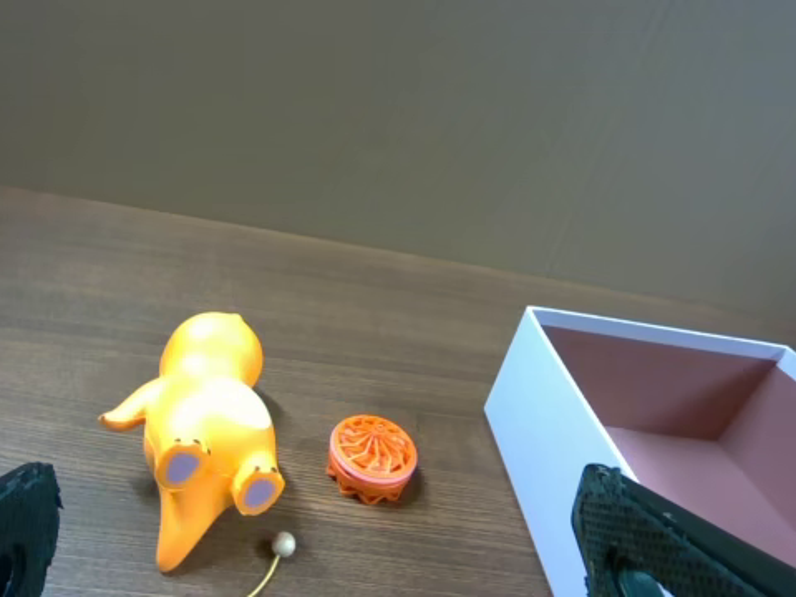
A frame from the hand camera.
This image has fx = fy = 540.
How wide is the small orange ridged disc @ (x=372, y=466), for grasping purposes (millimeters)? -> 48 mm.
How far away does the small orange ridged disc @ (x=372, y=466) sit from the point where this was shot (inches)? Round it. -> 12 in.
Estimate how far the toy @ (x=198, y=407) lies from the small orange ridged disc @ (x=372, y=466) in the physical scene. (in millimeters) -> 110 mm.
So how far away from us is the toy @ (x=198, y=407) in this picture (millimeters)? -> 251 mm.
